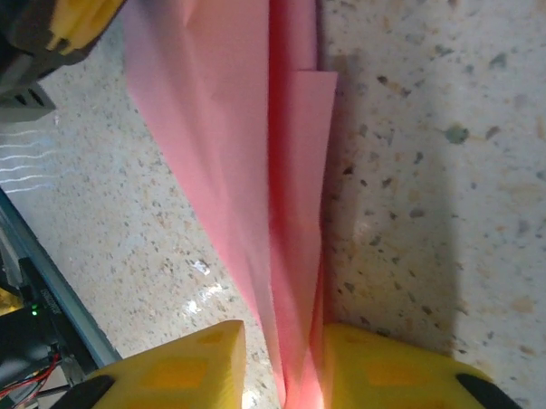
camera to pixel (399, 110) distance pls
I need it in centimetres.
It's about 6.6 centimetres away.
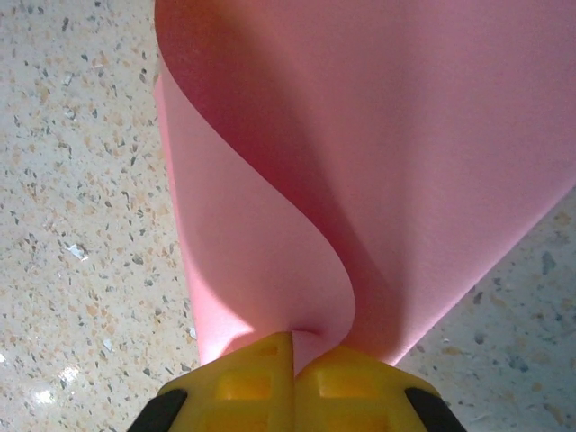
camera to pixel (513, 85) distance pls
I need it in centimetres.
It's about 6.5 centimetres away.
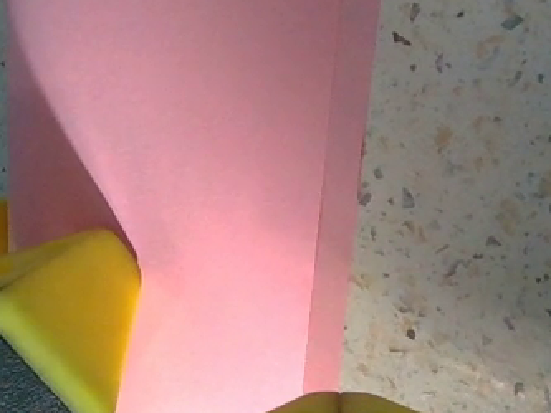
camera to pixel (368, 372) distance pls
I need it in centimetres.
It's about 13.1 centimetres away.
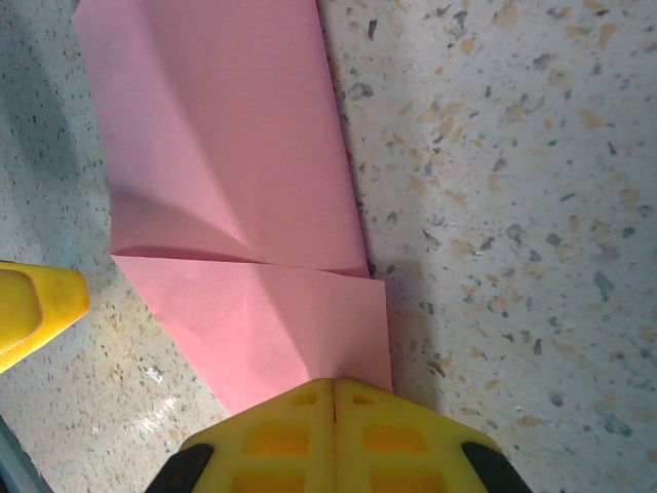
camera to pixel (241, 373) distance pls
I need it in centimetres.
It's about 11.1 centimetres away.
